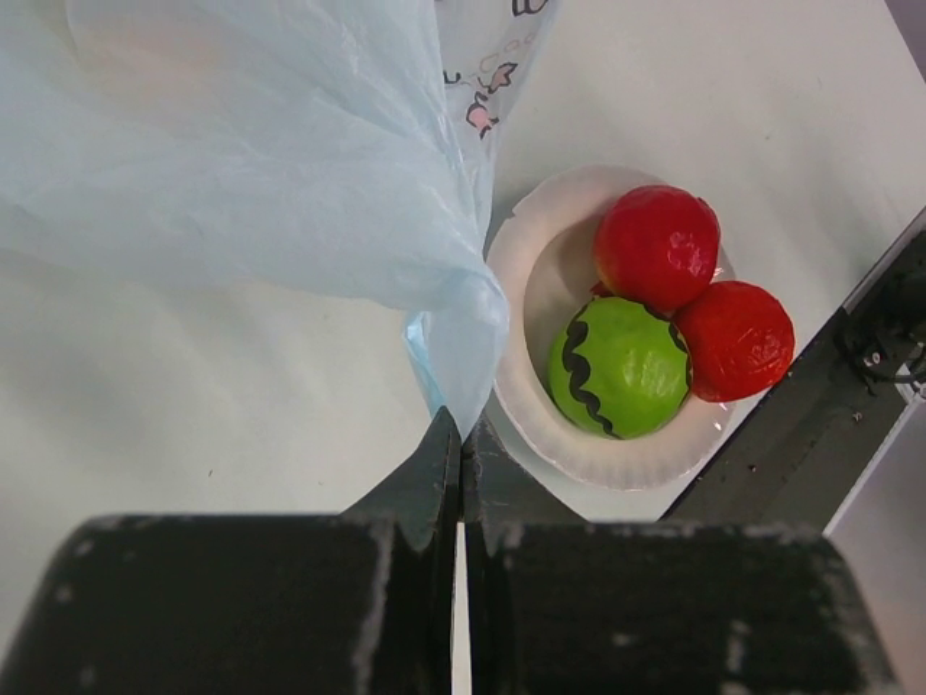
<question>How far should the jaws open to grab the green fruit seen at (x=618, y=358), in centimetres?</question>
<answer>7.6 cm.</answer>
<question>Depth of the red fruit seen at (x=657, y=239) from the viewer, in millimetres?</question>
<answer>325 mm.</answer>
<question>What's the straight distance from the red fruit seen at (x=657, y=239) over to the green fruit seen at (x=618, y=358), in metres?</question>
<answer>0.076 m.</answer>
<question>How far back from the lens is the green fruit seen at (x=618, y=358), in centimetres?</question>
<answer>30.3 cm.</answer>
